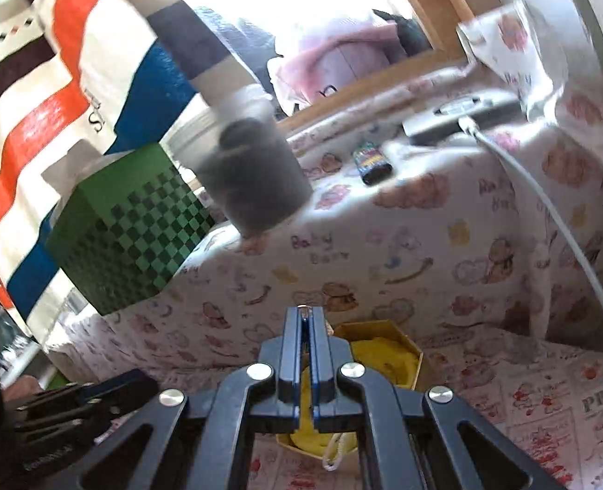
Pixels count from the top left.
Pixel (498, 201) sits 6 in from the camera.
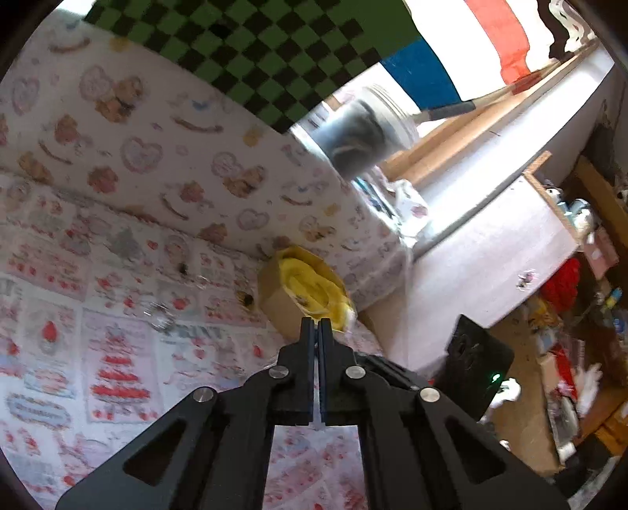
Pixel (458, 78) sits 7 in from the camera.
